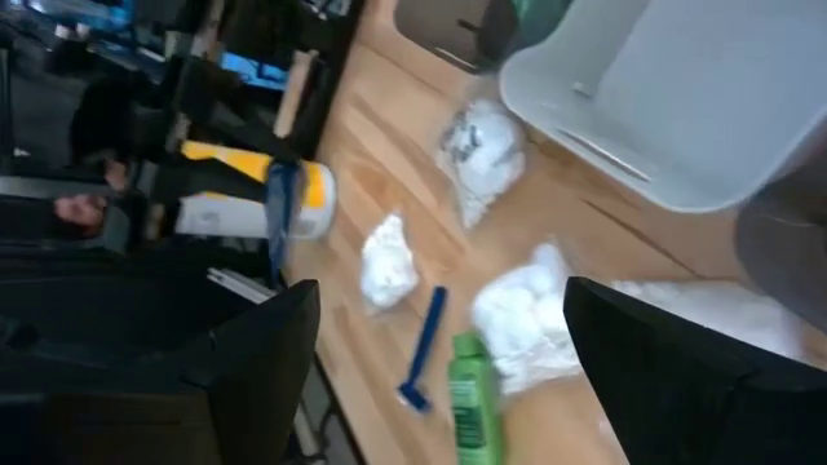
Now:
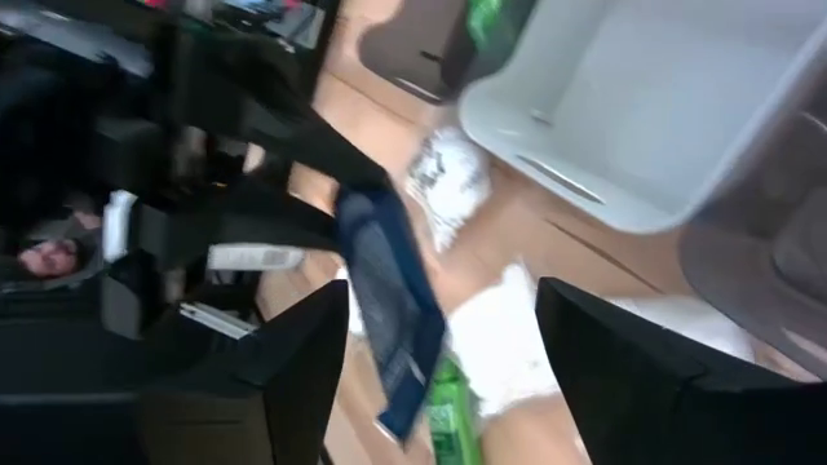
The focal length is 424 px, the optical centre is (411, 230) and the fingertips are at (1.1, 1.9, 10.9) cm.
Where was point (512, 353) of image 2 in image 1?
[540, 335]
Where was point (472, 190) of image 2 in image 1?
[505, 165]
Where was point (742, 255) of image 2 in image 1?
[800, 243]
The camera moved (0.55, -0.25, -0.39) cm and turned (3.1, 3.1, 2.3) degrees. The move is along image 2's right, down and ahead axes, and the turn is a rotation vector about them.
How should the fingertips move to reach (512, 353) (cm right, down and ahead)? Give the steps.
Match in image 1: (540, 335)
Lens distortion: small
With the camera's turn undone = (540, 335) rotated by (-3.1, -3.1, -2.3) degrees = (522, 353)
Disparity in x = 522 - 512 = 10 px
Pixels from centre = 522 - 411 = 111 px
Depth = (focal length · move right - pixels from centre · move ahead) / disparity = (424 · 0.55 - 111 · (-0.39)) / 10 = (233.2 - (-43.29)) / 10 = 276.49 / 10 = 27.6 cm
Right of the camera = (x - centre x) · depth / focal length = (512 - 411) · 27.6 / 424 = 6.6 cm
Down from the camera = (y - centre y) · depth / focal length = (353 - 230) · 27.6 / 424 = 8.0 cm
Offset = (right, down, depth) - fingertips = (6.6, 8.0, 27.6) - (1.1, 1.9, 10.9) = (5.5, 6.1, 16.7) cm
Is that point where the fingertips would close? no
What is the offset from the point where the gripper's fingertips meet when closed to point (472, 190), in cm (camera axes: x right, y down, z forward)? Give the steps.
Match in image 1: (505, 165)
Lens distortion: small
With the camera's turn undone = (505, 165) rotated by (-3.1, -3.1, -2.3) degrees = (478, 186)
Disparity in x = 478 - 472 = 6 px, too small to triangulate
Depth by eye ≈ 31.5 cm
Right of the camera = (x - centre x) · depth / focal length = (472 - 411) · 31.5 / 424 = 4.5 cm
Down from the camera = (y - centre y) · depth / focal length = (190 - 230) · 31.5 / 424 = -3.0 cm
Offset = (right, down, depth) - fingertips = (4.5, -3.0, 31.5) - (1.1, 1.9, 10.9) = (3.4, -4.9, 20.6) cm
Is that point where the fingertips would close? no
